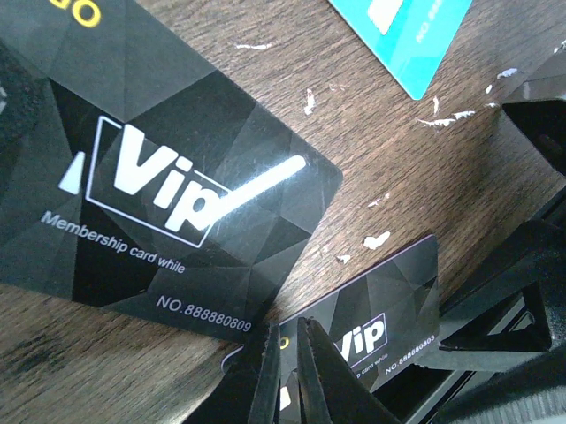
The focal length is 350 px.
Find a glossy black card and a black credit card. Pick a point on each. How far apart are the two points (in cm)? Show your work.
Glossy black card: pixel (162, 200), depth ≈ 7.1 cm
Black credit card: pixel (380, 318), depth ≈ 12.3 cm
Gap across the image ≈ 7.1 cm
Depth gap = 12.3 − 7.1 = 5.2 cm
Total distance = √(gap across the image² + depth gap²) = √(7.1² + 5.2²) = 8.8 cm
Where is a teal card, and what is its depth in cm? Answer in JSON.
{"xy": [409, 34], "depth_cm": 9.3}
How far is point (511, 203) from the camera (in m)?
0.154
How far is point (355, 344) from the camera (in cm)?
11.9
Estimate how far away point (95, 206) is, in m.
0.064
